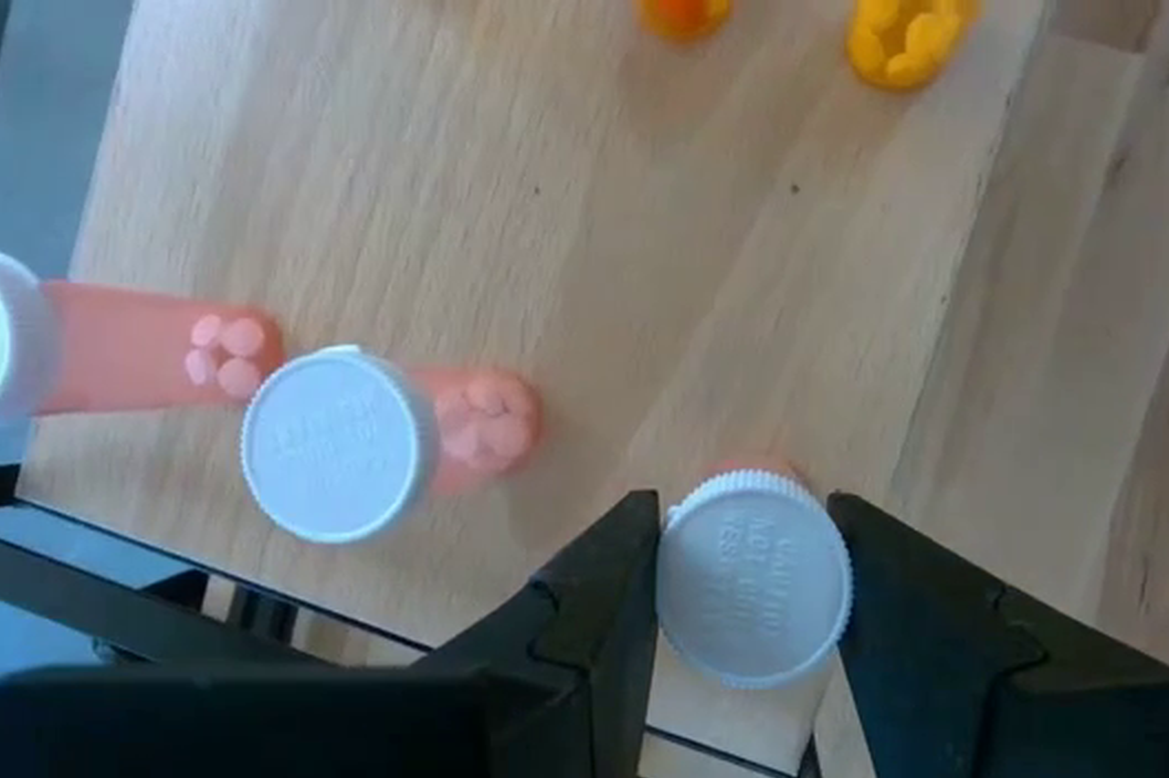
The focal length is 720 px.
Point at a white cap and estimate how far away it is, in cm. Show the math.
Position in the image: (339, 421)
Edge pixels: (282, 527), (390, 365)
Apparent size = sqrt((390 - 282)**2 + (527 - 365)**2) = 195 px
Real size ~ 2.7 cm
Depth = focal length * real size / apparent size = 720 * 2.7 / 195 = 10.0 cm
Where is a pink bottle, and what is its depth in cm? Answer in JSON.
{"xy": [89, 345], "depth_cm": 11.8}
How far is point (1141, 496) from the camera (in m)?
0.28
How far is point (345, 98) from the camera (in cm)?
15.5
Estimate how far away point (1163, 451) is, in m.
0.28
